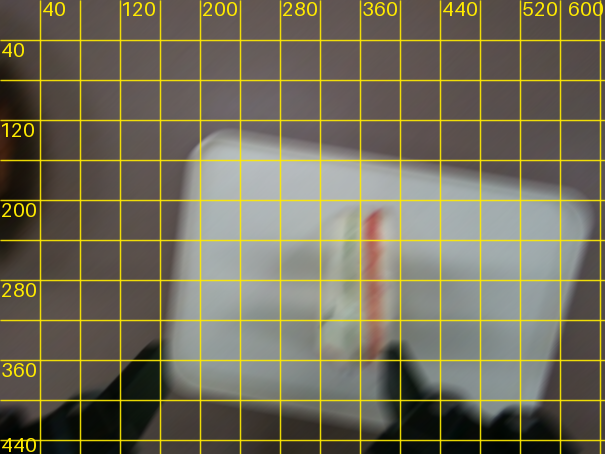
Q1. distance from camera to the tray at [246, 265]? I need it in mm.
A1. 365mm.

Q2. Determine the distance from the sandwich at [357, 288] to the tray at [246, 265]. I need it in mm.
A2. 116mm.

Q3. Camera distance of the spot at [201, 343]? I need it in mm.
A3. 379mm.

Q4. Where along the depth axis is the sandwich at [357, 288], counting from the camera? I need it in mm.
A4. 316mm.

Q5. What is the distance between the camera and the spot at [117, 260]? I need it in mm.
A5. 374mm.

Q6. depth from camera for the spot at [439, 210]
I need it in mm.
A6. 348mm.

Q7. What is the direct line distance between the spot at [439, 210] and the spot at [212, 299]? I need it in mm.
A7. 240mm.

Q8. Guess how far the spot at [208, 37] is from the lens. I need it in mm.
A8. 340mm.

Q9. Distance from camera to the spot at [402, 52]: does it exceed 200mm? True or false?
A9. True.

